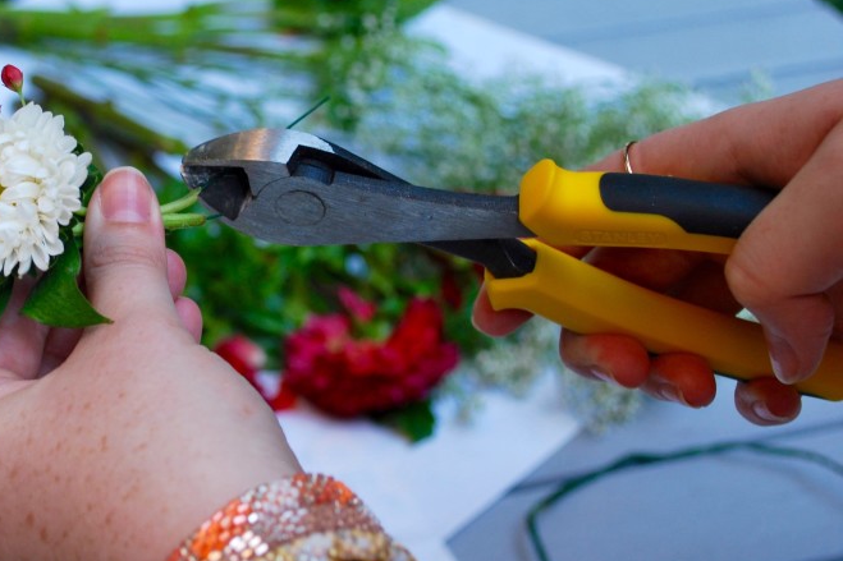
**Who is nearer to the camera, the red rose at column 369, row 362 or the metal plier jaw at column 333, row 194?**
metal plier jaw

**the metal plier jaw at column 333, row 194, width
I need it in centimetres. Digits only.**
2.5

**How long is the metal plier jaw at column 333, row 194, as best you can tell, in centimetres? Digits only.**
9.2

